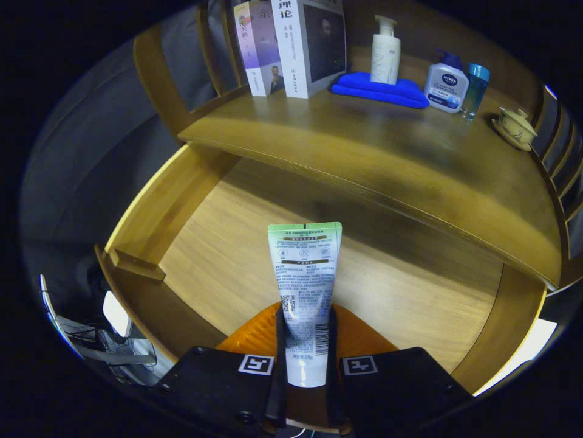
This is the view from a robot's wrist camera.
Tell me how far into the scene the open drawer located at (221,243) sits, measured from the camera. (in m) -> It's 0.259 meters away.
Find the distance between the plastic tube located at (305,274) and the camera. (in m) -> The plastic tube located at (305,274) sits about 0.108 meters away.
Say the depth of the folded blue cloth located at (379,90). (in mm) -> Close to 193 millimeters.
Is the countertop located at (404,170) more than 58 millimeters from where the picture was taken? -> Yes
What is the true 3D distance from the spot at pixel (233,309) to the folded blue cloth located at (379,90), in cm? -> Somewhere around 37.5 centimeters.
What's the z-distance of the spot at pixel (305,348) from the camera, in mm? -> About 105 millimeters.
